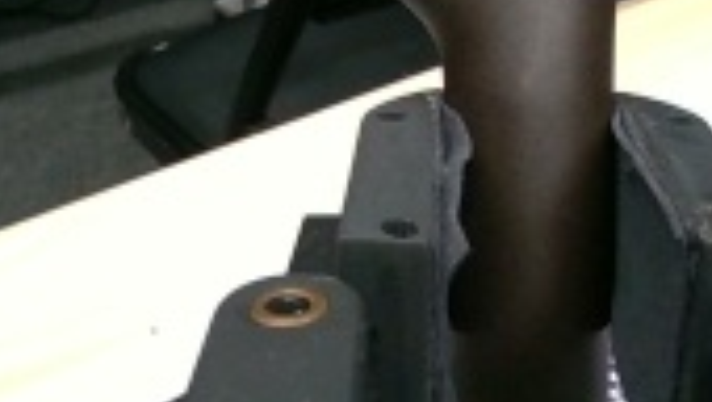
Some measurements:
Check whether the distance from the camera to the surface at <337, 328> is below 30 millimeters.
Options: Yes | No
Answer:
No
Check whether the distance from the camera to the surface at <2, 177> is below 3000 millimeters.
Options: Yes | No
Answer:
Yes
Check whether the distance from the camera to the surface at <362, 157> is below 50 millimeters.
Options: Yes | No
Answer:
No
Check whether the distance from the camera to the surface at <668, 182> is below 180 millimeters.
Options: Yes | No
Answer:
Yes
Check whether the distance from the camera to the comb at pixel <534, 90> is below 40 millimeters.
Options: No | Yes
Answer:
No
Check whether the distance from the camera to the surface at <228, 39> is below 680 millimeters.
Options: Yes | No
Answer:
No
